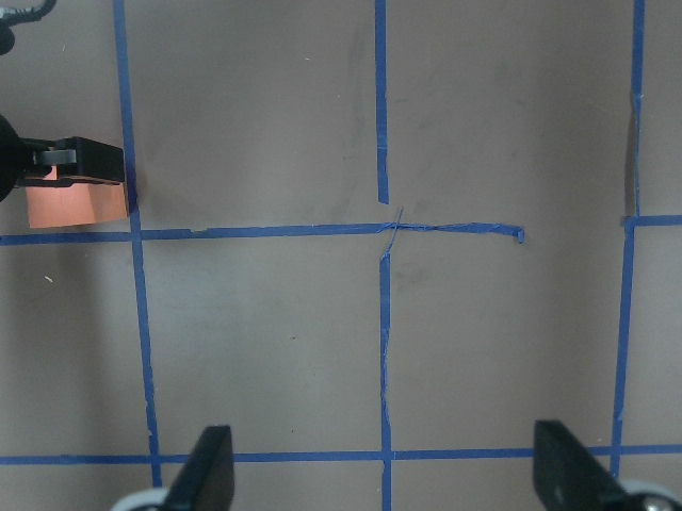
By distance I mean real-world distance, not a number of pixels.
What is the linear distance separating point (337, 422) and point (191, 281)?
20.6cm

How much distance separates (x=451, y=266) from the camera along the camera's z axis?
0.483 metres

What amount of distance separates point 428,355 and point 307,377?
12.5cm

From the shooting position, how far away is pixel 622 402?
0.500 meters

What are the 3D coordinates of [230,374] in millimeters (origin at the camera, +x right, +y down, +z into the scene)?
(-114, 119, 504)

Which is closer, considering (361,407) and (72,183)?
(72,183)

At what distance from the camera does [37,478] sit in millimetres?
525

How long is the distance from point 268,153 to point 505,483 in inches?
16.35

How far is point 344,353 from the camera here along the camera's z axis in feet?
1.634

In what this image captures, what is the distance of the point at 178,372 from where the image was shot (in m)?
0.505

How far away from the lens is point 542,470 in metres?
0.140

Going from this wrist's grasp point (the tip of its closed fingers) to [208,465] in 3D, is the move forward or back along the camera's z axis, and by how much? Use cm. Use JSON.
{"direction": "back", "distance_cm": 3.8}

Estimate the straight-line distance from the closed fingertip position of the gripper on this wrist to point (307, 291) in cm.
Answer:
33.3

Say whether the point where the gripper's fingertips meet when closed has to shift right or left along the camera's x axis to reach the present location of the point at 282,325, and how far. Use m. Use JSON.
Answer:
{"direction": "left", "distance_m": 0.072}

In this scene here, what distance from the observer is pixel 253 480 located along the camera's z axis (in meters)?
0.520

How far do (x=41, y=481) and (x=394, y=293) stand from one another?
0.428m

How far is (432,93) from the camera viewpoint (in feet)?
1.507

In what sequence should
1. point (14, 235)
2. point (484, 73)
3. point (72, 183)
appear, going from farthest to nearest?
point (14, 235) → point (484, 73) → point (72, 183)

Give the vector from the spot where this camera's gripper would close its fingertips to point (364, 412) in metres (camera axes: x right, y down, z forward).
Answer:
(0.011, 0.101, 0.346)

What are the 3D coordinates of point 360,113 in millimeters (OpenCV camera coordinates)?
(17, -135, 463)

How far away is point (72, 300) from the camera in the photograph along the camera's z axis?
0.497 m

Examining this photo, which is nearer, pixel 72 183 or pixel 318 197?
pixel 72 183

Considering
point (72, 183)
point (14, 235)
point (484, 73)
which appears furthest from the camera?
point (14, 235)

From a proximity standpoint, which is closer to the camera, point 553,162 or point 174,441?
point 553,162

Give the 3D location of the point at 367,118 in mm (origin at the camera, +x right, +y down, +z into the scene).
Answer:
(23, -130, 464)

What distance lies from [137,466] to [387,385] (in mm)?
277

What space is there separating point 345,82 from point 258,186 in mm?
128
